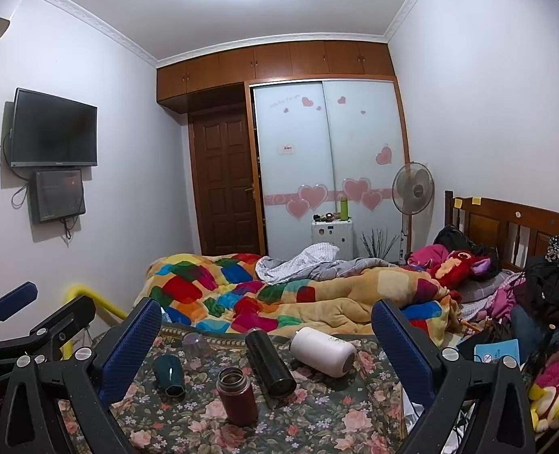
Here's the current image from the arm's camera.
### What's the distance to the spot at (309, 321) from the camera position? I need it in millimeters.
851 mm.

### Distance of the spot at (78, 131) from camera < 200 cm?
Yes.

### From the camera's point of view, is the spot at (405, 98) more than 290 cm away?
No.

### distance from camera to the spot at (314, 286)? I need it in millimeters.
1000 mm.

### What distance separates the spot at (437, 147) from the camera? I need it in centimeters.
160.9 cm.

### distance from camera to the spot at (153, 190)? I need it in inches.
87.4 in.

